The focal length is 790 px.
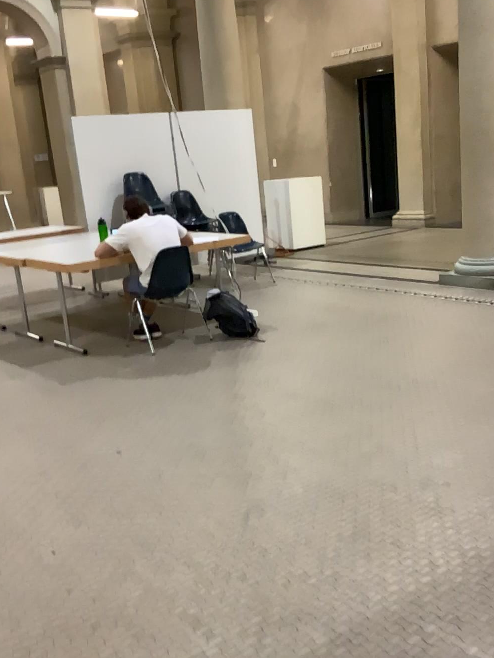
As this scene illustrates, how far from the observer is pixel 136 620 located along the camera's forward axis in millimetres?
2603

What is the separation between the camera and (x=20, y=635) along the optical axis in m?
2.59

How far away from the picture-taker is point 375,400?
4.59m

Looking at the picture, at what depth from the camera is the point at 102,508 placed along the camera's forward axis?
3.48 meters

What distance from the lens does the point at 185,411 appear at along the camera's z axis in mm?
4690

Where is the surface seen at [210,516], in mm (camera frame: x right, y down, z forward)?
(-149, 785, 3311)

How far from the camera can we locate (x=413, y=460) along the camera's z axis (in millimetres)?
3695

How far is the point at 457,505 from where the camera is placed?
10.5 feet

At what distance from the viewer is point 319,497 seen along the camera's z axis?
134 inches

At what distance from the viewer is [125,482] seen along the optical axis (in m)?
3.74
